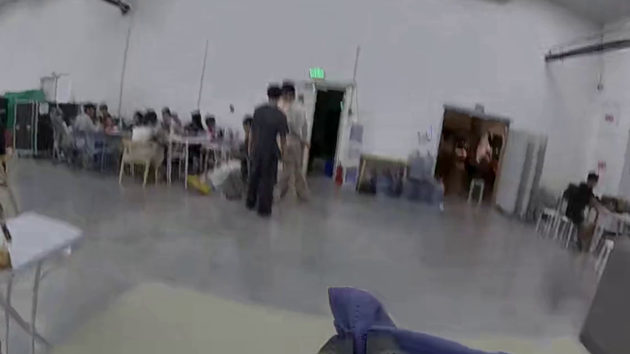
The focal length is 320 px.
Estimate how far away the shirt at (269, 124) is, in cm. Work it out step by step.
Actual span ≈ 64.6 cm
Opposite edges: (269, 104), (269, 156)
Apparent span = 156 − 104 = 52 px
Depth = focal length × actual span ÷ apparent span = 320 × 64.6 ÷ 52 = 397.5 cm
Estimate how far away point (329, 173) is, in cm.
731.7
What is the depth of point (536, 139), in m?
5.645
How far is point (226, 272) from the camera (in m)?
2.423
